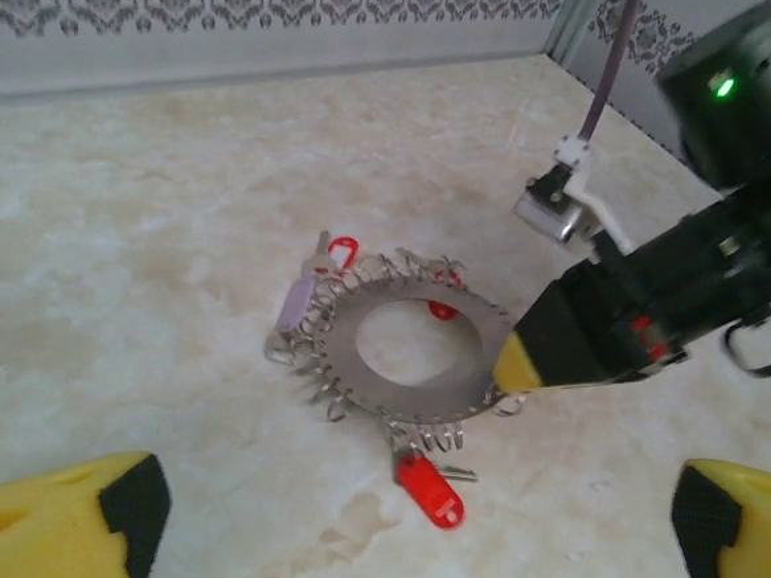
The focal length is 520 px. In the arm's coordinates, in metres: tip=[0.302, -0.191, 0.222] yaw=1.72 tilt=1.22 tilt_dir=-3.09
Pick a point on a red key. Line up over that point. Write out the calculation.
Red key: at (430, 490)
Going straight down, the gripper lands: below the picture
Offset right in the picture: about 0.063 m
Offset up in the picture: about 0.083 m
Picture right, in the arm's axes = (cos(yaw), sin(yaw)) = (cos(1.72), sin(1.72)) = (-0.149, 0.989)
Picture up, in the arm's axes = (-sin(yaw), cos(yaw)) = (-0.989, -0.149)
Move = offset right * picture right + offset up * picture up = 0.063 * (-0.149, 0.989) + 0.083 * (-0.989, -0.149) = (-0.091, 0.050) m
Goal = tip + move = (0.302, -0.191) + (-0.091, 0.050) = (0.211, -0.141) m
Distance to move = sqrt((-0.091)^2 + 0.050^2) = 0.104 m
Lined up before moving (within 0.02 m)? 0.104 >= 0.02, so no
